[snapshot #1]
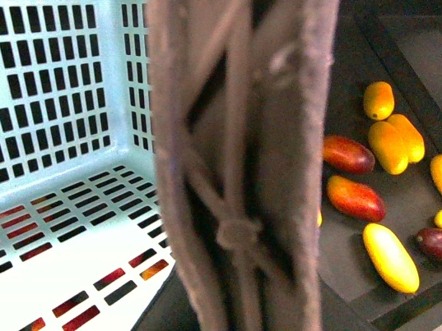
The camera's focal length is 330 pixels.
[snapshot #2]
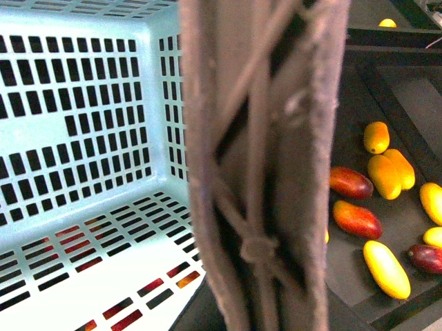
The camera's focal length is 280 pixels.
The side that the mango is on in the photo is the right.
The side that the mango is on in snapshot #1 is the right.
